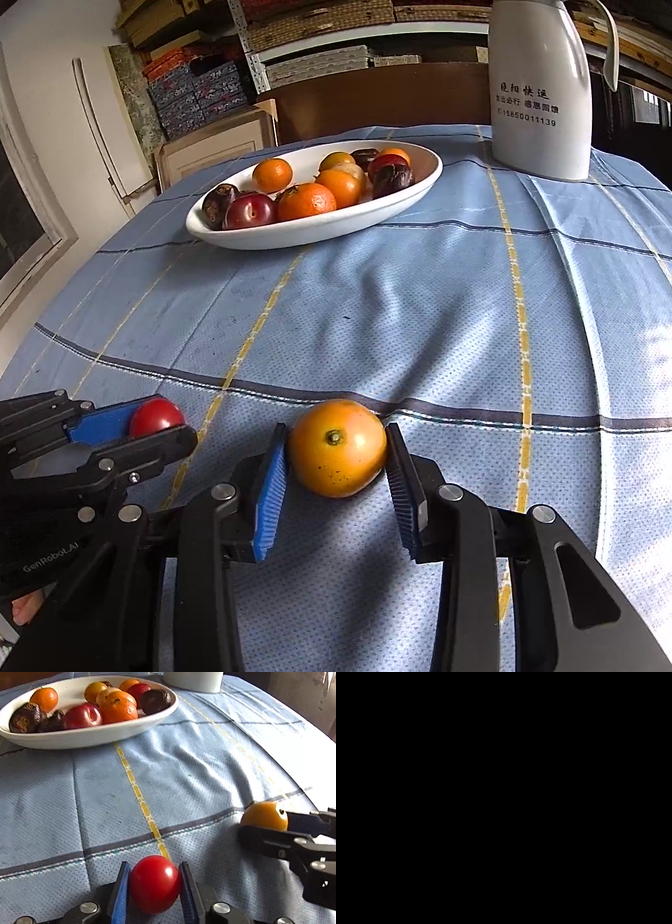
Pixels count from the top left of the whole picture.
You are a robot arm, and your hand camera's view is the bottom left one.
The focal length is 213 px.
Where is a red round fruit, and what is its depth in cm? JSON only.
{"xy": [154, 883], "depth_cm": 10.2}
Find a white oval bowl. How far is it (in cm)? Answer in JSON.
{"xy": [88, 735], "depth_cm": 17.7}
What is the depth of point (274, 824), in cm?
13.1
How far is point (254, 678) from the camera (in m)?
1.116
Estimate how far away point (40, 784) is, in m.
0.177
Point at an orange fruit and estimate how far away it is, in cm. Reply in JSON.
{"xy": [264, 816], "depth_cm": 13.5}
